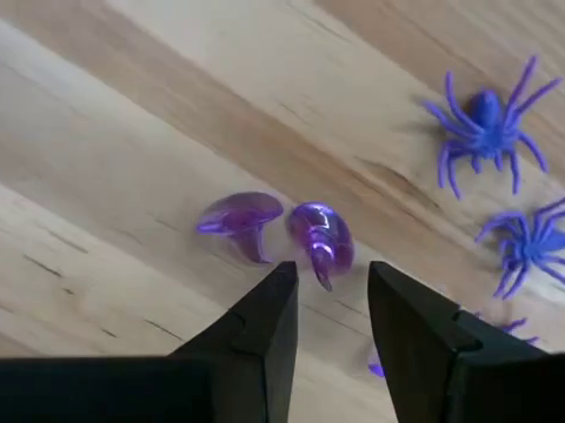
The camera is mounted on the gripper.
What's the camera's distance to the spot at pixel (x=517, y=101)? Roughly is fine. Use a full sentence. Relative to the camera, the spot at pixel (x=517, y=101) sits at a depth of 9 centimetres.
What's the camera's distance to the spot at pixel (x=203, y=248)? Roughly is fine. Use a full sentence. Relative to the camera, the spot at pixel (x=203, y=248) sits at a depth of 12 centimetres.
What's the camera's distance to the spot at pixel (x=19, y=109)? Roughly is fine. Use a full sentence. Relative to the camera, the spot at pixel (x=19, y=109) sits at a depth of 10 centimetres.
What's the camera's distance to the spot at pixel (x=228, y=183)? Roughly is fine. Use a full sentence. Relative to the camera, the spot at pixel (x=228, y=183) sits at a depth of 11 centimetres.
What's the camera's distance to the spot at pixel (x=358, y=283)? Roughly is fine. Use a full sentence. Relative to the camera, the spot at pixel (x=358, y=283) sits at a depth of 11 centimetres.
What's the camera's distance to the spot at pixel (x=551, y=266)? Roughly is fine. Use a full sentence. Relative to the camera, the spot at pixel (x=551, y=266) sits at a depth of 10 centimetres.
